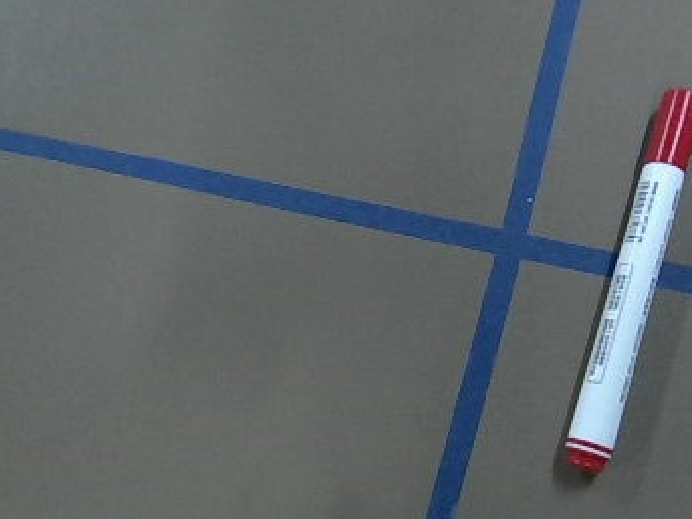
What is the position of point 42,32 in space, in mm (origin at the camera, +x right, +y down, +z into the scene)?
(-137, -102, 423)

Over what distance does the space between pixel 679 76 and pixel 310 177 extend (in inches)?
5.82

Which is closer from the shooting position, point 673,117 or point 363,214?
point 673,117

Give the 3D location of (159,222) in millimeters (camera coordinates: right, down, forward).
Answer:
(-77, -15, 381)

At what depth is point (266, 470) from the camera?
34.0cm

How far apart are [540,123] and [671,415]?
121mm

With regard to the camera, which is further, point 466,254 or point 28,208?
point 28,208

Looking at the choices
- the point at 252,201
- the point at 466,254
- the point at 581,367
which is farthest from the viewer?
the point at 252,201

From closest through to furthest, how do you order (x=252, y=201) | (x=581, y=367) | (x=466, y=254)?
1. (x=581, y=367)
2. (x=466, y=254)
3. (x=252, y=201)

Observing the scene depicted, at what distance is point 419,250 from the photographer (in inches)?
13.84

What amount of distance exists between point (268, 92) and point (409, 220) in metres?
0.09

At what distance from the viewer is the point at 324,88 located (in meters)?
0.38

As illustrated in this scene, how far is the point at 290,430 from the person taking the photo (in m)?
0.34

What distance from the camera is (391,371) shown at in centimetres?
34.0

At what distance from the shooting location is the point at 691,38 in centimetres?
35.1

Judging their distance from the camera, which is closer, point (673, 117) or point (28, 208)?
point (673, 117)

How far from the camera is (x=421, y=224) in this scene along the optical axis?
1.162 ft

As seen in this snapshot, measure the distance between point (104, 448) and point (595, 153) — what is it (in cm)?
22.1

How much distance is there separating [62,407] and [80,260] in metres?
0.06

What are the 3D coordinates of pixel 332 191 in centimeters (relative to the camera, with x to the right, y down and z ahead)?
(-0.5, -2.7, 36.7)

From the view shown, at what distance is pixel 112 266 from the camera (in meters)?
0.38

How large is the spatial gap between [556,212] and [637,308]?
0.05 metres

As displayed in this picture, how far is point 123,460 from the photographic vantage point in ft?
1.16
